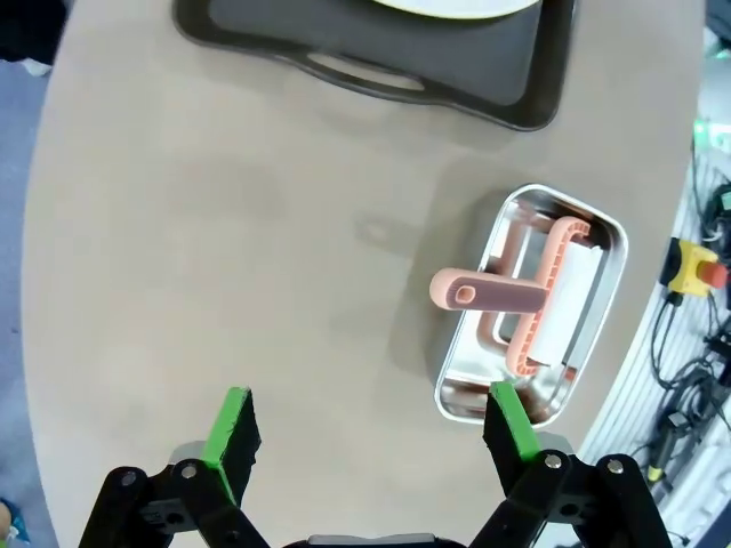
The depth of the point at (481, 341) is 35 cm.
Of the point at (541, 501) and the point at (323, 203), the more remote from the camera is the point at (323, 203).
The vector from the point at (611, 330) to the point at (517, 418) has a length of 33 cm.
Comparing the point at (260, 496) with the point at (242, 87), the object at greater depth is the point at (260, 496).
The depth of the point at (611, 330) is 37 cm.
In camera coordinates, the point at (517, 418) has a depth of 11 cm.
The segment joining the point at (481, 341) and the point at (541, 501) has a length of 27 cm.
